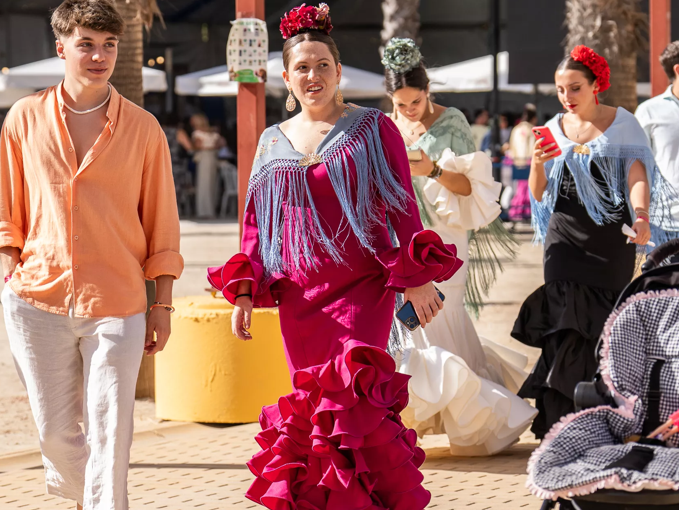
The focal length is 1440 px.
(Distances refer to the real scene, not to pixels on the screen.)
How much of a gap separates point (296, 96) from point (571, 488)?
7.19 feet

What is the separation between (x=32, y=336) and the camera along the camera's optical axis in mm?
4753

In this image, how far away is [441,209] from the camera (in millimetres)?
6934

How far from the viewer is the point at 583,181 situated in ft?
23.2

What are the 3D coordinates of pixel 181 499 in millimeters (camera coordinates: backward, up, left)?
(-6061, -1032, 666)

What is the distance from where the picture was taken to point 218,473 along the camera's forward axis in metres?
6.56

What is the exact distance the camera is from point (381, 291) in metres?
5.16

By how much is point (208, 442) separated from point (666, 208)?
9.31ft

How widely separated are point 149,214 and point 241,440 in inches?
105

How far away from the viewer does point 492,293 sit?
15.4m

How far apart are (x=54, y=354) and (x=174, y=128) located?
79.6 feet

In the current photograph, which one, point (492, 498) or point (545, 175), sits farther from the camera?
point (545, 175)

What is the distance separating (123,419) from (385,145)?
137cm

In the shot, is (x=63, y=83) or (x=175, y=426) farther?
(x=175, y=426)

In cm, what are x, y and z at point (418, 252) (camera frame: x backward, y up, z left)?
(-505, 1, -27)

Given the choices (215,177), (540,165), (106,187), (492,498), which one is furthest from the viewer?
(215,177)

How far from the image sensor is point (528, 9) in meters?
19.3

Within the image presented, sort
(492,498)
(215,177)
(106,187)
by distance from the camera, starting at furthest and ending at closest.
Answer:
1. (215,177)
2. (492,498)
3. (106,187)

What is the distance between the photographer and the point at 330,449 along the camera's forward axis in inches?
197

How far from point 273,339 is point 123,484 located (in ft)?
10.0

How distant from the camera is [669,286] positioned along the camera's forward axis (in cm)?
411

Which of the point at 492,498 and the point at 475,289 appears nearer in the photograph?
the point at 492,498

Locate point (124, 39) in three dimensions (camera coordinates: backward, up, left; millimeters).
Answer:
(-8823, 1327, 1321)
